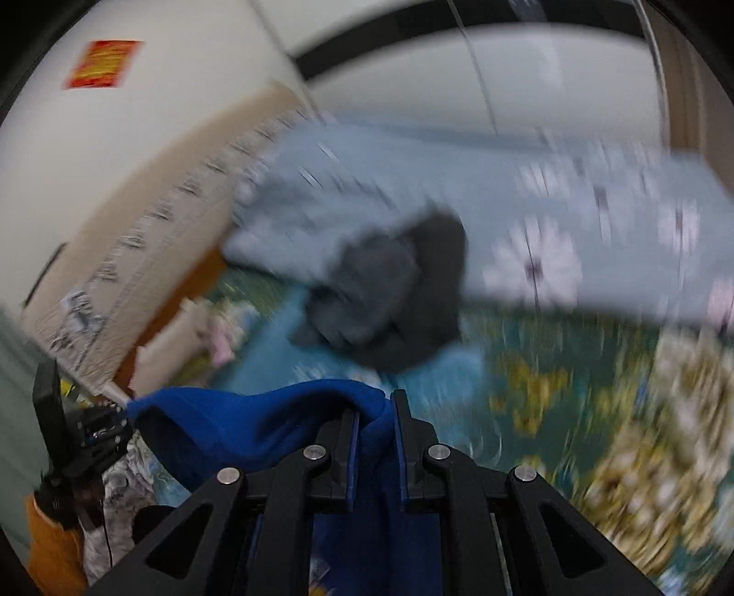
Depth order question: does the spot at (291, 184) come after the spot at (317, 492) going away from the camera? (Y/N)
Y

In this picture, how far from the camera is the spot at (438, 167) (mm)? Leave out the unit.
850

Say whether the spot at (145, 252) is located less than 600 millimetres from the camera that shot this. (Y/N)
N

What is the depth value of the spot at (222, 263) (mm)? Leave out the unit.
1099

Between the spot at (346, 93) and the spot at (417, 500), which is at greater depth?
spot at (346, 93)

